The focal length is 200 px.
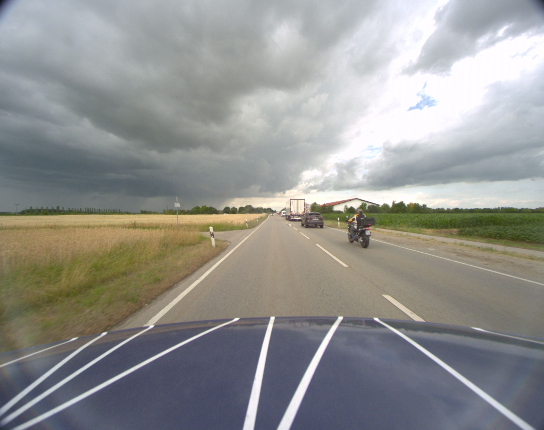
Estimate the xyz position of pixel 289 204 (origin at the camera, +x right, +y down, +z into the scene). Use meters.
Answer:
(3.27, -2.06, 38.11)

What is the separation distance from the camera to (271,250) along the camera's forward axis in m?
8.81

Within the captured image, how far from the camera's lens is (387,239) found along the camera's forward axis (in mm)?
12191

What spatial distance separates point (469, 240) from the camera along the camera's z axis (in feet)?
42.2

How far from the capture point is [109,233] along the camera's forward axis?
11.7m

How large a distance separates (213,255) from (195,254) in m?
0.83

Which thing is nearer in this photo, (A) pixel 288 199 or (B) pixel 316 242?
(B) pixel 316 242

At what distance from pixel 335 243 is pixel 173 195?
596 inches

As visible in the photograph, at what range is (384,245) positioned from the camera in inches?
398

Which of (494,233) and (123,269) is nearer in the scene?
(123,269)

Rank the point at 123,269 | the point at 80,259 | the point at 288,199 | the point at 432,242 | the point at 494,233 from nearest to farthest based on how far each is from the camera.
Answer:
the point at 123,269 < the point at 80,259 < the point at 432,242 < the point at 494,233 < the point at 288,199

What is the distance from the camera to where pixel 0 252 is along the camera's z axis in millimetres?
6946

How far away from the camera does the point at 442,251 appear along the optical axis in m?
8.39

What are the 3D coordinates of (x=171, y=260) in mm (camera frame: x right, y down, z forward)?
(-3632, 1644, 7236)

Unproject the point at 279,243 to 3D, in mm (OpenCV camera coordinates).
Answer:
(372, 1560, 11057)

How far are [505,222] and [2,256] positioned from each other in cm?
3486

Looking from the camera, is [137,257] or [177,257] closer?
[137,257]

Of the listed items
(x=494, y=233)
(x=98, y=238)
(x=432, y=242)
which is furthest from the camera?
(x=494, y=233)

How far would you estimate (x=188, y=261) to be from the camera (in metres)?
6.80

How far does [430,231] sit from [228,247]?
18674mm

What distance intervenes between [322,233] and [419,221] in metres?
12.7

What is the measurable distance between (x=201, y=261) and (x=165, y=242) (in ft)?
11.8

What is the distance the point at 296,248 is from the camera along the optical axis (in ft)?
30.8
